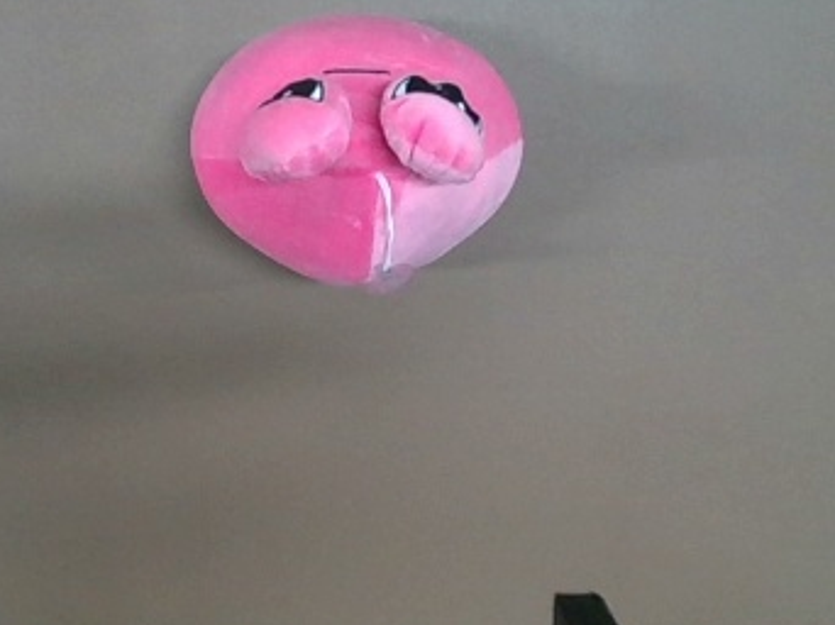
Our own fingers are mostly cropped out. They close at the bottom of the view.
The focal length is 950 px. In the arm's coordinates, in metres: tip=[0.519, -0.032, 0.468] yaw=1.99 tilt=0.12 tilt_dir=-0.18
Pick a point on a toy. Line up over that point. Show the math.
Toy: at (357, 150)
Where the gripper would land: (355, 243)
Gap right in the image: about 0.003 m
Gap up in the image: about 0.051 m
Image right, in the arm's axes = (cos(yaw), sin(yaw)) = (cos(1.99), sin(1.99)) = (-0.407, 0.913)
Image up, in the arm's axes = (-sin(yaw), cos(yaw)) = (-0.913, -0.407)
Move = gap right * image right + gap up * image up = 0.003 * (-0.407, 0.913) + 0.051 * (-0.913, -0.407) = (-0.048, -0.018) m
New position = tip + move = (0.519, -0.032) + (-0.048, -0.018) = (0.471, -0.050) m
Length of the move = sqrt((-0.048)^2 + (-0.018)^2) = 0.051 m
Lined up before moving (within 0.02 m)? 0.051 >= 0.02, so no
